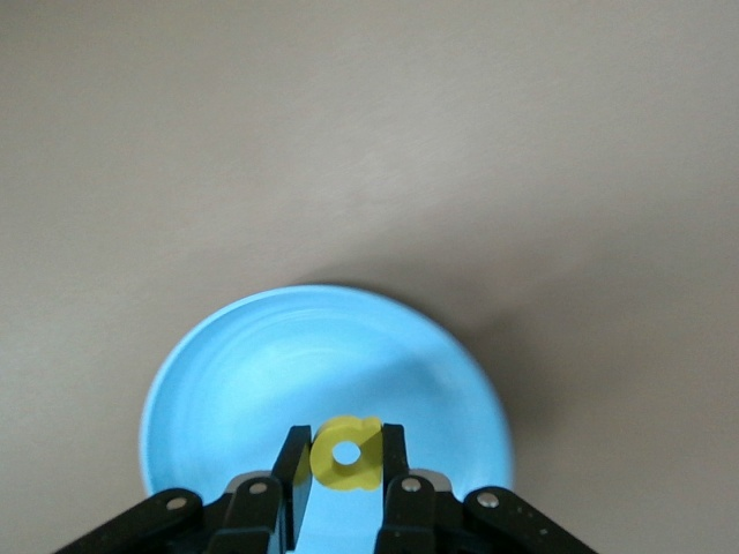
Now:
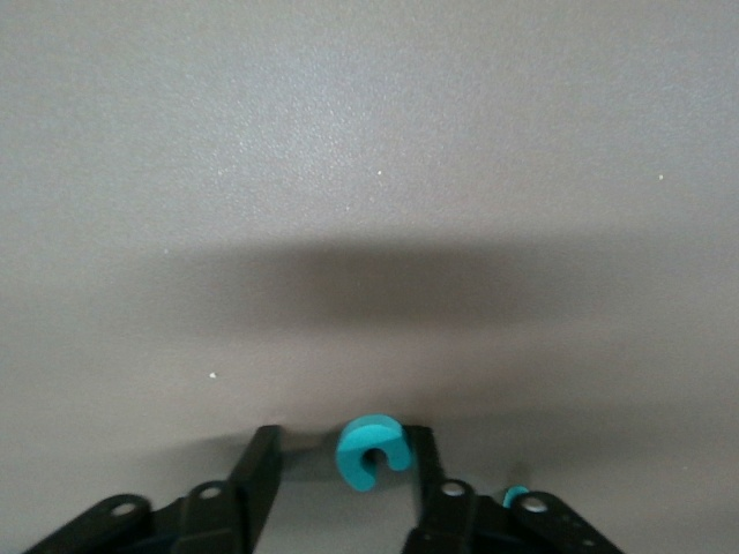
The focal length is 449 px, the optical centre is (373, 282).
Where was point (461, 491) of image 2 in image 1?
on the gripper
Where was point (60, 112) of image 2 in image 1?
[677, 186]
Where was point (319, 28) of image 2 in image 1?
out of view
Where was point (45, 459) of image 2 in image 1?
[705, 399]
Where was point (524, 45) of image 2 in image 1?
out of view
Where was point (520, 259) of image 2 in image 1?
out of view
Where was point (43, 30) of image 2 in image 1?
[660, 145]
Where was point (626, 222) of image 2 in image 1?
out of view
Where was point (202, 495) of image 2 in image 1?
on the gripper
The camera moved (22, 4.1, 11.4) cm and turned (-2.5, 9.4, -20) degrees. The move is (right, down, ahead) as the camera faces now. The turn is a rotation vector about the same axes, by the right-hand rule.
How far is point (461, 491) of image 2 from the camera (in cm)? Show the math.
Same point in image 1: it moves with the camera, so can't triangulate
Depth by eye ~ 11.4 cm
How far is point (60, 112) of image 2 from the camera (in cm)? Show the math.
Same point in image 1: (677, 186)
Lens distortion: small
With the camera's turn undone = (677, 186) rotated by (2.5, -9.4, 20) degrees = (598, 264)
Disparity in x = 598 - 60 = 538 px
Pixels from centre = 598 - 373 = 225 px
Depth = (focal length * move right - pixels from centre * move ahead) / disparity = (449 * 22 - 225 * 11.4) / 538 = (9878 - 2565) / 538 = 7313 / 538 = 13.6 cm
